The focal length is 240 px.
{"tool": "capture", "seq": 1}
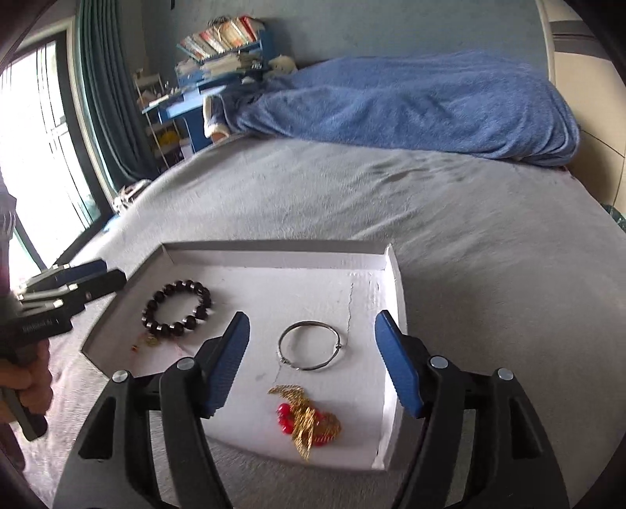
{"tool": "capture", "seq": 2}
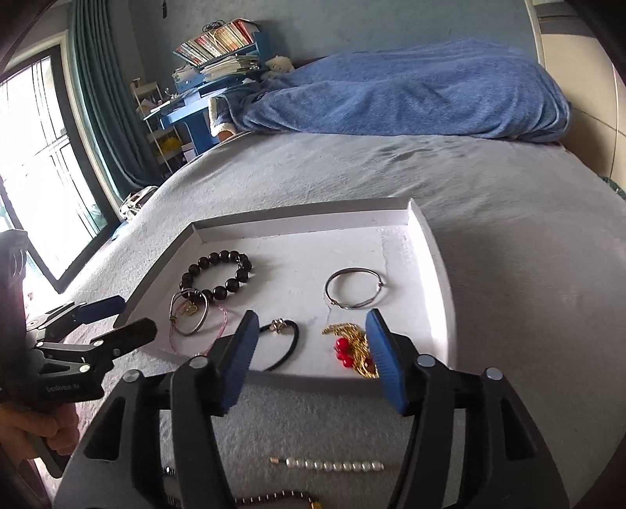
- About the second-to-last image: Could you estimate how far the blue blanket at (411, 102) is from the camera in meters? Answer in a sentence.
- The depth is 0.573 metres.
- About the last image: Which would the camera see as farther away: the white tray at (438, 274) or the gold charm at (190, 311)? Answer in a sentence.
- The gold charm lies farther out.
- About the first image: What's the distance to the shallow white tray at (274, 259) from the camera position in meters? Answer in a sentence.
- It's 0.256 metres away.
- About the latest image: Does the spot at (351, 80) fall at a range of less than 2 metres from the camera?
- Yep.
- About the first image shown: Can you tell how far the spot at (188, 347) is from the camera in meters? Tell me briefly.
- Maybe 0.196 metres.
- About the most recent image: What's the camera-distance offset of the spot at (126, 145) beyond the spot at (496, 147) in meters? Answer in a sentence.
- The spot at (126, 145) is farther by 0.897 metres.
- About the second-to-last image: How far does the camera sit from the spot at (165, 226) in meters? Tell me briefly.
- Roughly 0.399 metres.
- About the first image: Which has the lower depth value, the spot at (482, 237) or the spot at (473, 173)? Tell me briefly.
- the spot at (482, 237)
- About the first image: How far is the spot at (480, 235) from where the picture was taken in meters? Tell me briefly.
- 0.263 metres, roughly.
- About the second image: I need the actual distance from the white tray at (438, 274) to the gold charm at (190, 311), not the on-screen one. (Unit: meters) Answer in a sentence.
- The distance is about 0.231 metres.
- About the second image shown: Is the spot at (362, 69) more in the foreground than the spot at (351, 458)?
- Nope.
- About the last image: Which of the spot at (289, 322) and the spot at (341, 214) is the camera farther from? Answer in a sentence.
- The spot at (341, 214) is deeper.
